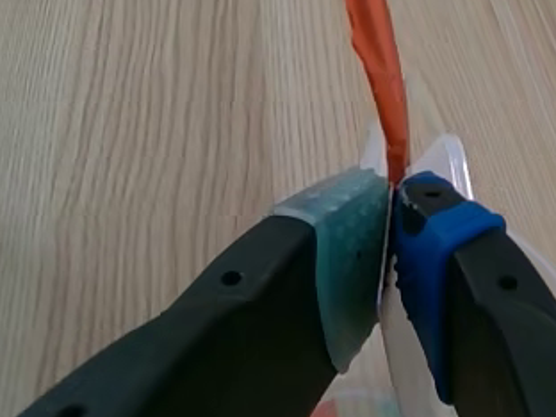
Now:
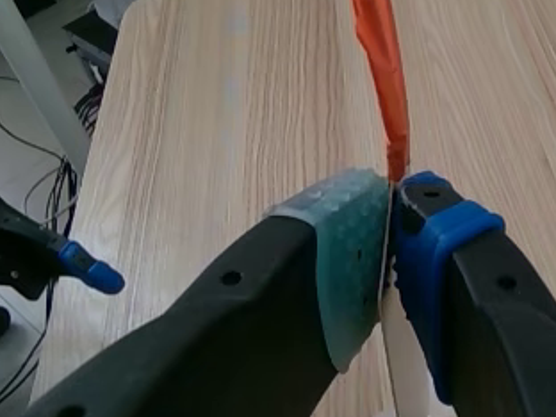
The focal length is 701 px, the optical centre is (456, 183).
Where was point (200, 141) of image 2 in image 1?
out of view
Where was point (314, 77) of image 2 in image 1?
out of view
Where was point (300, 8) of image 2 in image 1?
out of view
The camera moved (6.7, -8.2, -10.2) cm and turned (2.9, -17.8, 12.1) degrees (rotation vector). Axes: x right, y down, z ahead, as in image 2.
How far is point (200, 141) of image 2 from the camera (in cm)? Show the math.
Same point in image 1: out of view, so can't triangulate
Depth by eye ≈ 54.5 cm
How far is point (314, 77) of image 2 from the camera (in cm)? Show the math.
Same point in image 1: out of view, so can't triangulate
Depth by eye ≈ 59.1 cm
